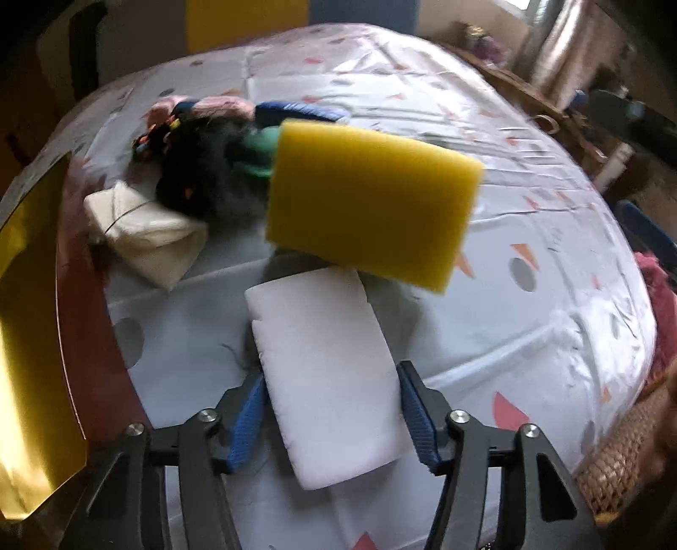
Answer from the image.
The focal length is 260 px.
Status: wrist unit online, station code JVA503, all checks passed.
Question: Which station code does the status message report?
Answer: The station code is JVA503.

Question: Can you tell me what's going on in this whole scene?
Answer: Two dark gripper fingers with blue pads are on either side of a pale, flat piece on a shiny patterned covering. Behind it are a yellow sponge-like block, a folded cream item and a pile of dark and colourful bits. A gold and brown object stands at the left, and the background is dim and blurry.

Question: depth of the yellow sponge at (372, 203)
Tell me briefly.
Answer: It's about 10.9 centimeters away.

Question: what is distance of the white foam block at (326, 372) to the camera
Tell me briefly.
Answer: It's roughly 10.8 centimeters from the lens.

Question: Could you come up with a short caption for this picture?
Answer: A gripper reaches over a cluttered, covered table.

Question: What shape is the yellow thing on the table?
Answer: It is a rectangular block.

